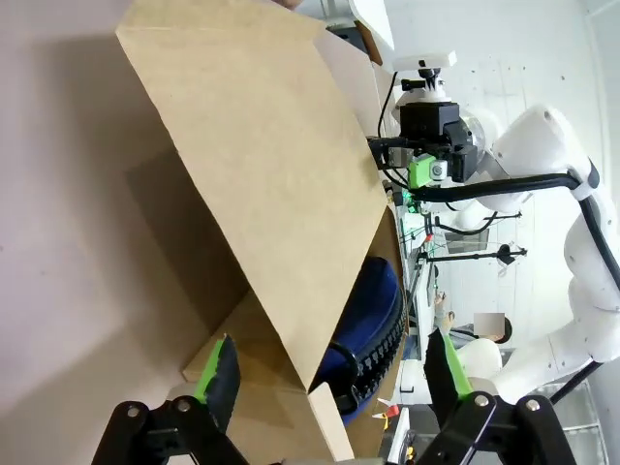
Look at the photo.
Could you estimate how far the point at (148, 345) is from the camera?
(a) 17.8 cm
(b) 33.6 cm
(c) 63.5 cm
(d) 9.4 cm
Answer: a
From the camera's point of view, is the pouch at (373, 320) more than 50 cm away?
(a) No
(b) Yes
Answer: a
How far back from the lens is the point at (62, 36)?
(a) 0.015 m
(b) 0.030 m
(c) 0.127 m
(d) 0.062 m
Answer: c
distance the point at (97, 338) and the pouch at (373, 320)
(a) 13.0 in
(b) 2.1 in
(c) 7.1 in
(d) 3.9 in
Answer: c
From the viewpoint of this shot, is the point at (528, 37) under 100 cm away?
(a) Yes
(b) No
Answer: b
